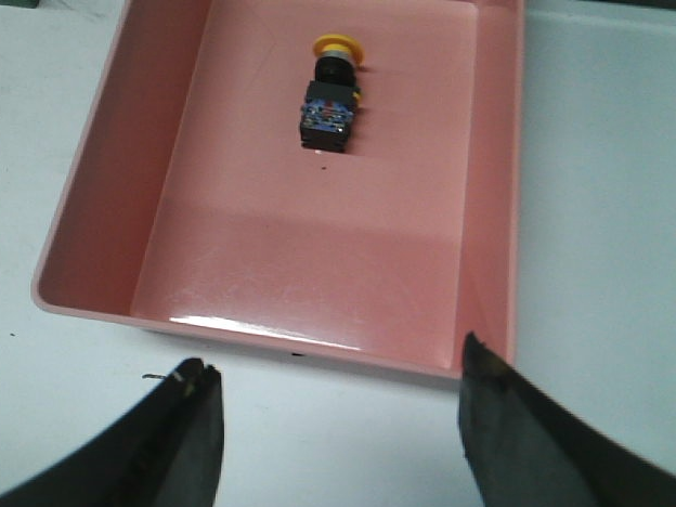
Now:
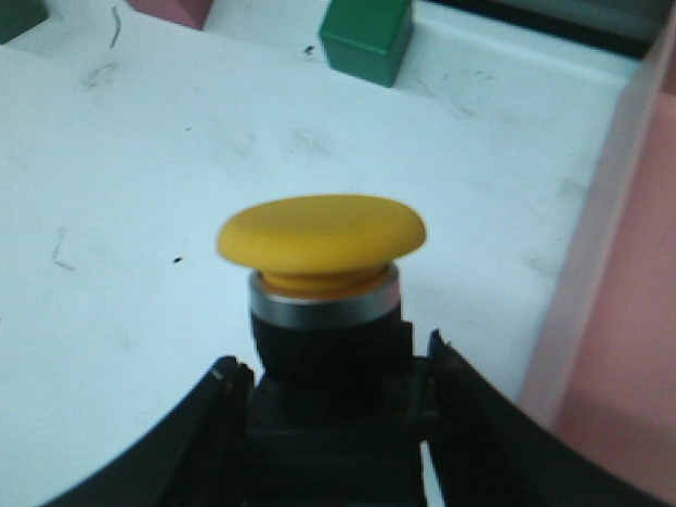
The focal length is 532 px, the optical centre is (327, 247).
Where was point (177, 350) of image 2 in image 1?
out of view
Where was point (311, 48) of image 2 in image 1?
out of view
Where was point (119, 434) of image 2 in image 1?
out of view
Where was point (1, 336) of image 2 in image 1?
out of view
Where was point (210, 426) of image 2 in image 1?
on the gripper
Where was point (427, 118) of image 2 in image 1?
[64, 25]
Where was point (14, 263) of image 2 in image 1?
out of view
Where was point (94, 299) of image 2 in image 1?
out of view
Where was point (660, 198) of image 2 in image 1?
[249, 50]
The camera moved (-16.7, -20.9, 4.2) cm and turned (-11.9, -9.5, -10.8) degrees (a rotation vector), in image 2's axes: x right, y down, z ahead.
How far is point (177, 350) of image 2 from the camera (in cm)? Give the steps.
In image 1: out of view, so can't triangulate
Depth by eye ≈ 37.7 cm
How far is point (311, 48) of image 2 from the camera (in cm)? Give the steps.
In image 1: out of view, so can't triangulate
Depth by eye ≈ 39.1 cm
